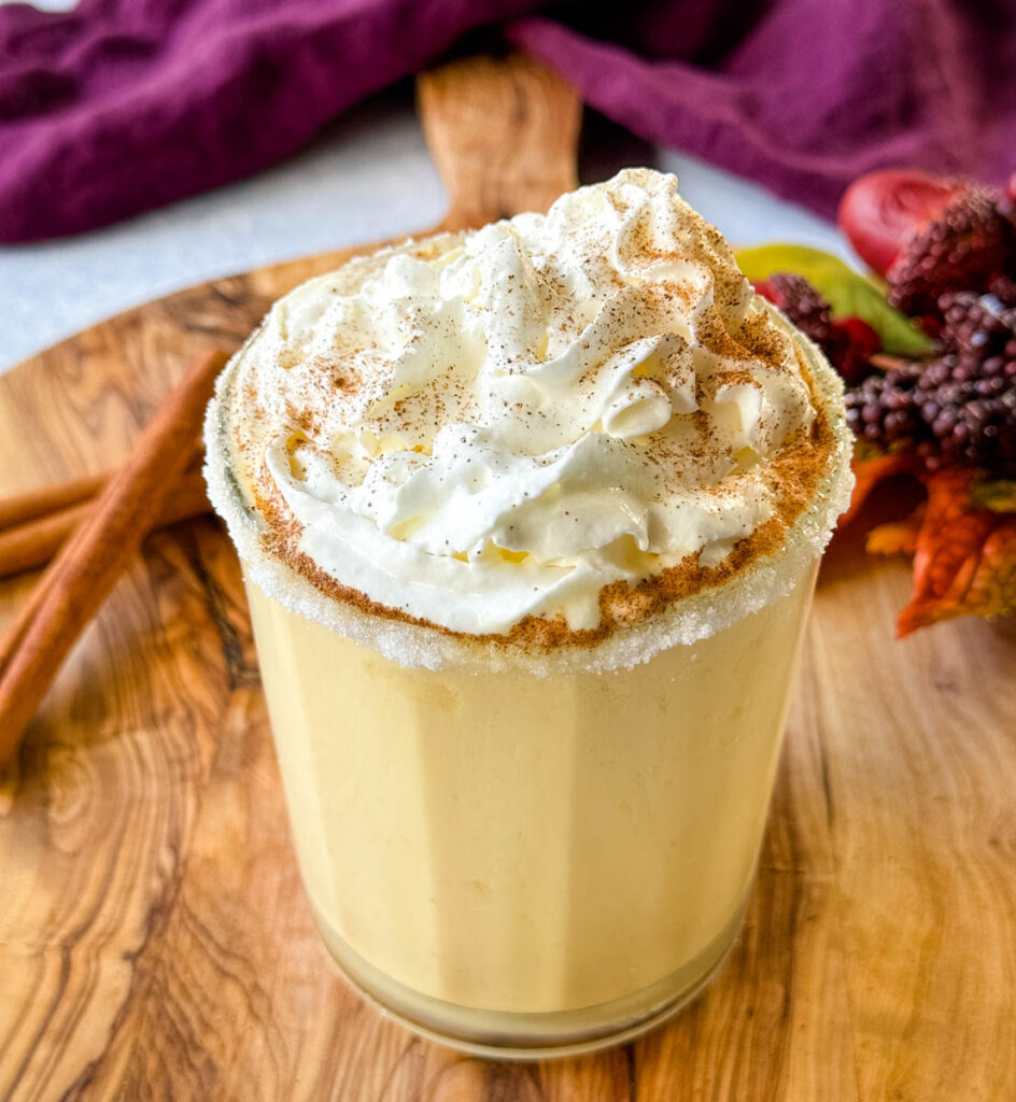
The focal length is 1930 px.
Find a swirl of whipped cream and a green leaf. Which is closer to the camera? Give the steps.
Swirl of whipped cream: at (522, 412), depth ≈ 25.6 cm
Green leaf: at (837, 291), depth ≈ 38.5 cm
Comparison: 25.6 < 38.5
Closer: swirl of whipped cream
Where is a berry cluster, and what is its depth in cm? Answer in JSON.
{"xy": [953, 254], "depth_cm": 37.5}
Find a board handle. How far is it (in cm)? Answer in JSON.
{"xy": [501, 136], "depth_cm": 44.6}
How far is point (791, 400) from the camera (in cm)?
26.3
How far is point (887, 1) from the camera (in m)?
0.48
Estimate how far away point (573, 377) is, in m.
0.26
